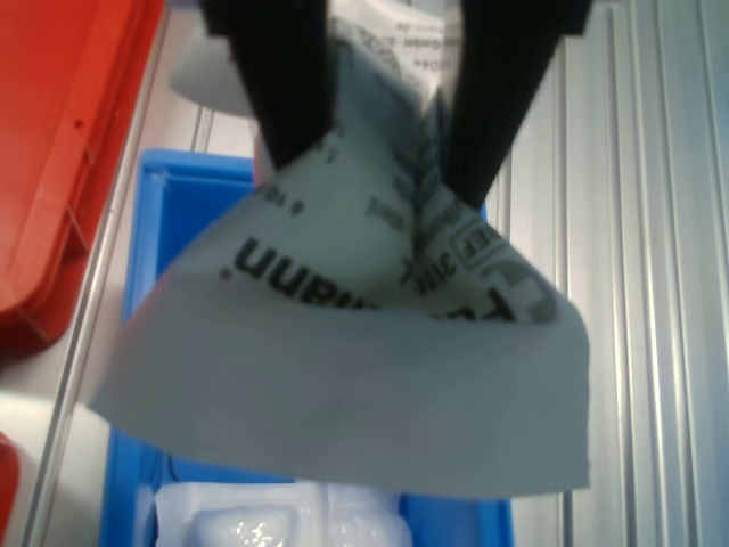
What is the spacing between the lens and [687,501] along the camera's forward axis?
417 millimetres

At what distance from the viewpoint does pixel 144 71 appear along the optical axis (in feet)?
1.410

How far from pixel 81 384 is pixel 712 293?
40.0 cm

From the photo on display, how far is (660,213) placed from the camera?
0.487 metres

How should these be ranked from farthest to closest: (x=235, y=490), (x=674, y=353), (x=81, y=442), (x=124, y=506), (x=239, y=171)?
(x=674, y=353)
(x=81, y=442)
(x=235, y=490)
(x=239, y=171)
(x=124, y=506)

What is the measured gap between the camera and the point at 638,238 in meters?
0.476

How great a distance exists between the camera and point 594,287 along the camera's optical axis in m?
0.455

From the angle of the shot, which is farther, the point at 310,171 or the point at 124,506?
the point at 124,506

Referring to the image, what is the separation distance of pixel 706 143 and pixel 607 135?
80 millimetres

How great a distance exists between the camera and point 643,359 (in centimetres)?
44.4

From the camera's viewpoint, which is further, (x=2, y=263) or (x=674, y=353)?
(x=674, y=353)

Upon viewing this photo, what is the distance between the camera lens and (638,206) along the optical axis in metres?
0.485

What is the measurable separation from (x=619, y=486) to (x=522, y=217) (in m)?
0.175

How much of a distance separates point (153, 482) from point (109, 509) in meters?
0.065

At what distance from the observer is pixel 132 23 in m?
0.373

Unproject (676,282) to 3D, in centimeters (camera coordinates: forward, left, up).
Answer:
(47.0, -20.9, -1.1)

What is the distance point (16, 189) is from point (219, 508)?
21.4cm

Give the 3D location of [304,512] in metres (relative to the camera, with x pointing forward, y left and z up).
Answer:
(0.322, 0.028, -0.113)

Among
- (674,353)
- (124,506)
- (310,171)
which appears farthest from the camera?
(674,353)

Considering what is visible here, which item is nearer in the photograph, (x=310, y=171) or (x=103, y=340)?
(x=310, y=171)

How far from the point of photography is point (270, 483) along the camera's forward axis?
13.30 inches

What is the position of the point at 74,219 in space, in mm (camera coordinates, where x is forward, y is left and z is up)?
(338, 140, 23)

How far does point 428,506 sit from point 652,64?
383 mm
